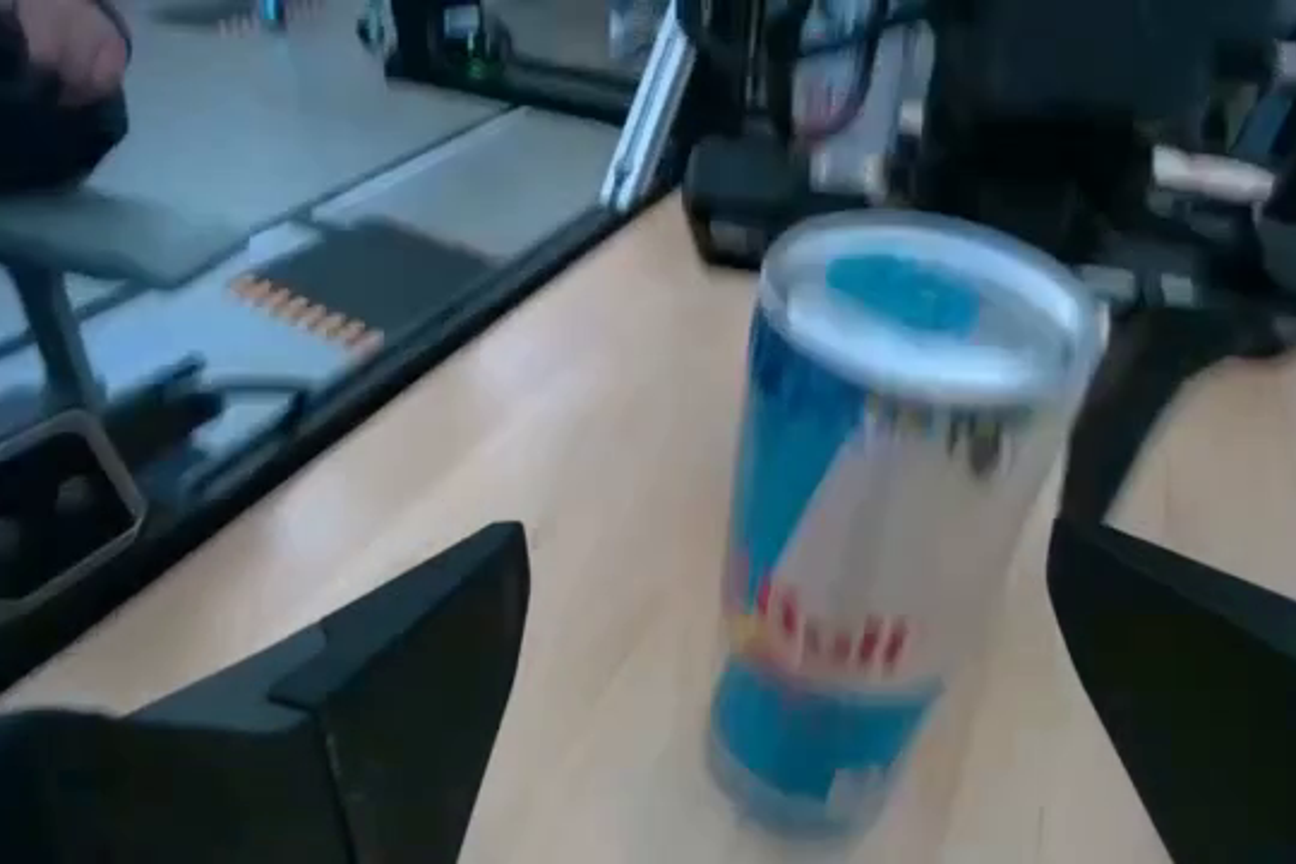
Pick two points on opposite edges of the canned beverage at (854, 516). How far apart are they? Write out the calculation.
True size ≈ 5.0 cm
Edges: (737, 467), (1003, 578)
Size in the image = √((1003 − 737)² + (578 − 467)²) = 288 px
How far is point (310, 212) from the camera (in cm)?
212.1
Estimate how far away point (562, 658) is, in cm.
21.8
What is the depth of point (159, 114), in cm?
258.6
